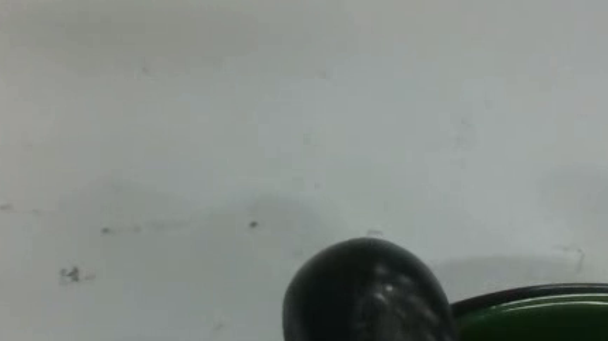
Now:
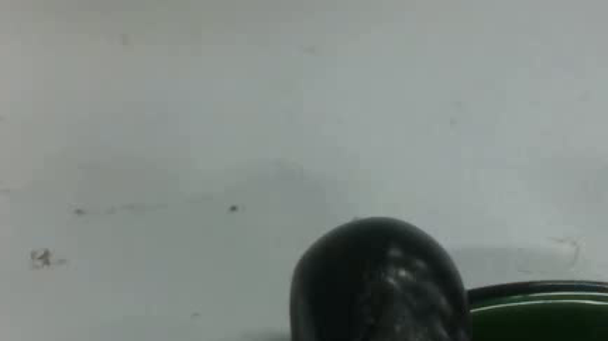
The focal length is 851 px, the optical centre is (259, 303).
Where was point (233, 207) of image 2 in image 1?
[252, 224]
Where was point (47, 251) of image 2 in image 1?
[76, 268]
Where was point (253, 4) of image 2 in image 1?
[265, 32]
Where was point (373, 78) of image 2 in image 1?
[381, 99]
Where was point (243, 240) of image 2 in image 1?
[262, 253]
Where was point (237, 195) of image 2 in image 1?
[255, 211]
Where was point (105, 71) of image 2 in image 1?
[126, 97]
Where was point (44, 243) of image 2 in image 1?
[73, 260]
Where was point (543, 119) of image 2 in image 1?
[544, 134]
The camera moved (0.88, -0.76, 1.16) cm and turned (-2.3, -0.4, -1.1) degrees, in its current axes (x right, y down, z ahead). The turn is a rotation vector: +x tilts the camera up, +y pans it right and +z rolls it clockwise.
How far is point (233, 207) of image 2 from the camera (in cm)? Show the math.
Match in image 1: (252, 224)
Lens distortion: small
Without the rotation = (252, 224) rotated by (2.3, 0.4, 1.1) degrees = (260, 189)
Parallax in x = 260 - 233 = 27 px
Pixels from centre = 260 - 259 = 1 px
Depth = (focal length * move right - pixels from centre * move ahead) / parallax = (851 * 0.88 - 1 * 1.16) / 27 = (748.88 - 1.16) / 27 = 747.72 / 27 = 27.7 cm
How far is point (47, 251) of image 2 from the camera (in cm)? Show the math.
Match in image 1: (76, 268)
Lens distortion: small
Without the rotation = (76, 268) rotated by (2.3, 0.4, 1.1) degrees = (83, 230)
Parallax in x = 83 - 47 = 36 px
Pixels from centre = 83 - 259 = -176 px
Depth = (focal length * move right - pixels from centre * move ahead) / parallax = (851 * 0.88 - (-176) * 1.16) / 36 = (748.88 - (-204.16)) / 36 = 953.04 / 36 = 26.5 cm
